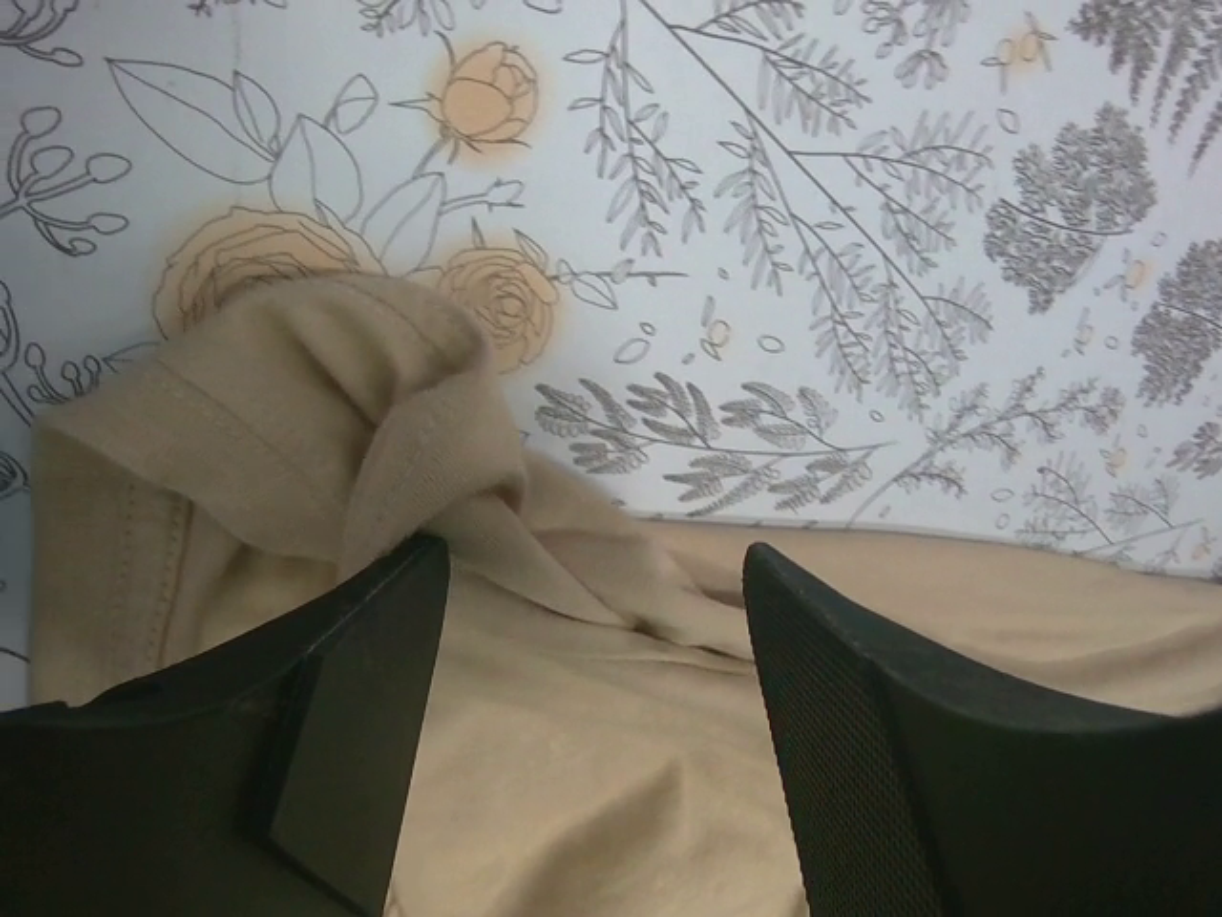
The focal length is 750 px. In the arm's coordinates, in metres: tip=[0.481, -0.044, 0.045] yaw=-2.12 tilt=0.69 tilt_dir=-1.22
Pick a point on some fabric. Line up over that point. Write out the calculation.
Fabric: pixel (325, 421)
Where the gripper would land: (543, 514)
Gap right in the picture ≈ -0.044 m
Gap up in the picture ≈ 0.028 m
Picture right, in the arm's axes = (cos(yaw), sin(yaw)) = (cos(-2.12), sin(-2.12)) = (-0.522, -0.853)
Picture up, in the arm's axes = (-sin(yaw), cos(yaw)) = (0.853, -0.522)
Move = gap right · picture right + gap up · picture up = -0.044 · (-0.522, -0.853) + 0.028 · (0.853, -0.522) = (0.047, 0.023) m
New position = tip + move = (0.481, -0.044) + (0.047, 0.023) = (0.528, -0.021) m
Length of the move = √(0.047² + 0.023²) = 0.052 m
Lined up before moving (within 0.02 m)? 0.052 ≥ 0.02, so no
